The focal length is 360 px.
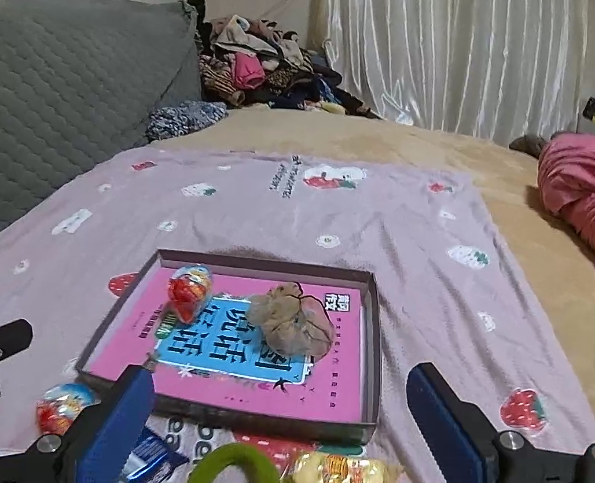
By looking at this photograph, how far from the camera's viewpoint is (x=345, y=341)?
1.272 feet

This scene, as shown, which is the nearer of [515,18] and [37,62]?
[37,62]

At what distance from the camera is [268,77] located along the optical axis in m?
1.732

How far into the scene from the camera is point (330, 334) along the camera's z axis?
0.373 metres

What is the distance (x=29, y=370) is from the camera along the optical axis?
0.990 ft

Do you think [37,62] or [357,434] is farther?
[37,62]

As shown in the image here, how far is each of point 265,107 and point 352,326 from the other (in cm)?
155.1

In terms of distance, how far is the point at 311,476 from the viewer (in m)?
0.229

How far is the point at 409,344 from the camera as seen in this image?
15.09 inches

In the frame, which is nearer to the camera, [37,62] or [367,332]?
[367,332]

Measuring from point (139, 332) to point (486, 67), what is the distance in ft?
9.041

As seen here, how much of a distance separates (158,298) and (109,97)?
89.1 cm

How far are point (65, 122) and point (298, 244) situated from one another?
2.569ft

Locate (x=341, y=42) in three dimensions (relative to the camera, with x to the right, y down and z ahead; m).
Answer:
(0.320, -1.408, 2.214)

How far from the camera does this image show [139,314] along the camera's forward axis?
40.7 centimetres

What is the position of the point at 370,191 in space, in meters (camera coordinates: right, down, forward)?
(0.157, -0.109, 0.749)

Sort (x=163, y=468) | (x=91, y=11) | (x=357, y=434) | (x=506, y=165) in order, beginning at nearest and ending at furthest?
(x=163, y=468) < (x=357, y=434) < (x=91, y=11) < (x=506, y=165)

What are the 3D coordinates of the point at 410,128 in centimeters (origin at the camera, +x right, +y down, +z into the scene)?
(49.0, -49.7, 143.6)

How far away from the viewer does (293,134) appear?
119.6 cm

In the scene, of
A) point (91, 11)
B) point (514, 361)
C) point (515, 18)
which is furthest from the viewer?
point (515, 18)

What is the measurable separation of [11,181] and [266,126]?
35.71 inches

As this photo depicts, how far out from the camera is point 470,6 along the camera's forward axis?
1925 millimetres

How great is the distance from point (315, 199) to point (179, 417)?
487 millimetres
